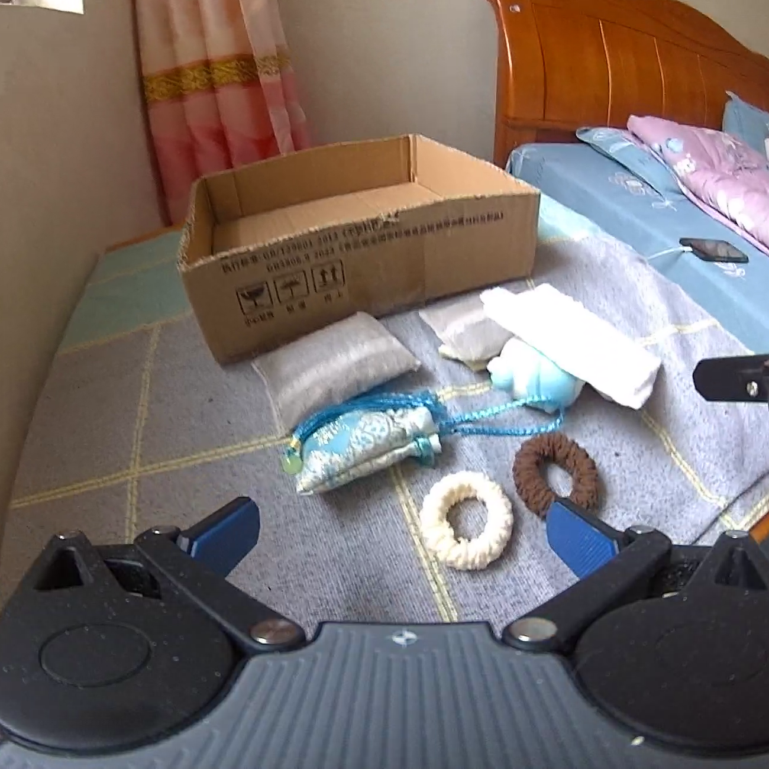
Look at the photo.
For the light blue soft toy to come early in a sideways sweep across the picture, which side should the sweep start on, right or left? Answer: right
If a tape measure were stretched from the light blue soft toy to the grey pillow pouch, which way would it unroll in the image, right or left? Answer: left
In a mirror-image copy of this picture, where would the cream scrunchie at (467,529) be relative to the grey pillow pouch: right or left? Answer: left
